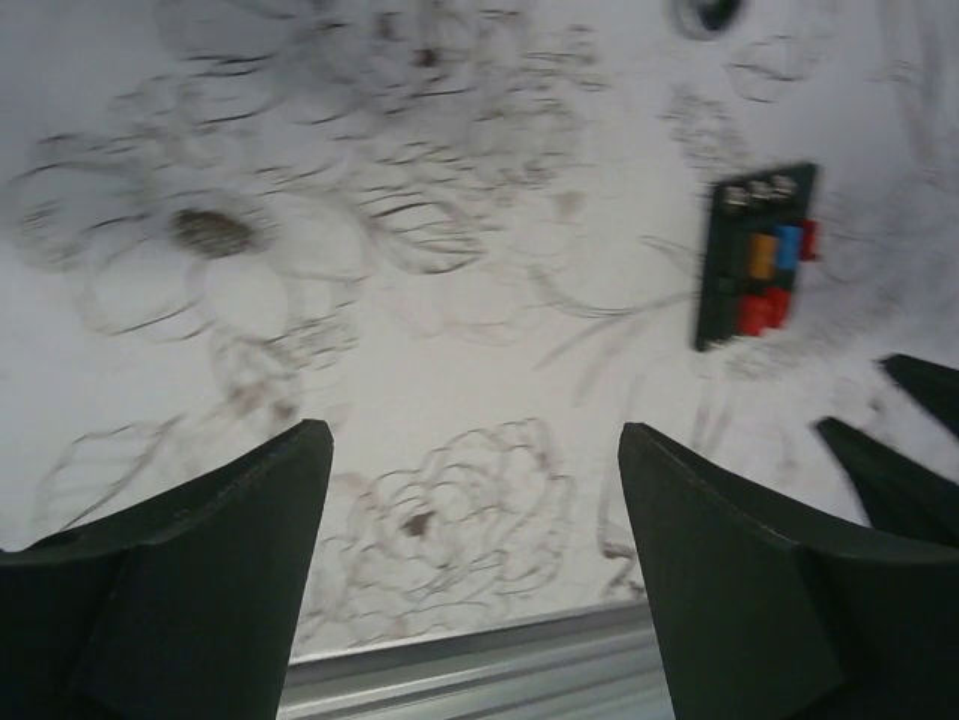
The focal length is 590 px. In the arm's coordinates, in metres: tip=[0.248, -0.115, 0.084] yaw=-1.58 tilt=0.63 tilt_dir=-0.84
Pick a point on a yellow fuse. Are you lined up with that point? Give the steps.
Yellow fuse: at (764, 243)
Where the gripper would land if lowered vertically: (357, 324)
Error right in the picture ≈ 0.175 m
Error up in the picture ≈ 0.015 m
Picture right, in the arm's axes = (cos(yaw), sin(yaw)) = (cos(-1.58), sin(-1.58)) = (-0.009, -1.000)
Picture up, in the arm's axes = (-sin(yaw), cos(yaw)) = (1.000, -0.009)
Move = error right · picture right + error up · picture up = 0.175 · (-0.009, -1.000) + 0.015 · (1.000, -0.009) = (0.013, -0.175) m
Goal = tip + move = (0.248, -0.115) + (0.013, -0.175) = (0.261, -0.290) m
Distance to move = √(0.013² + (-0.175)²) = 0.175 m
Lined up (within 0.02 m)? 0.175 ≥ 0.02, so no
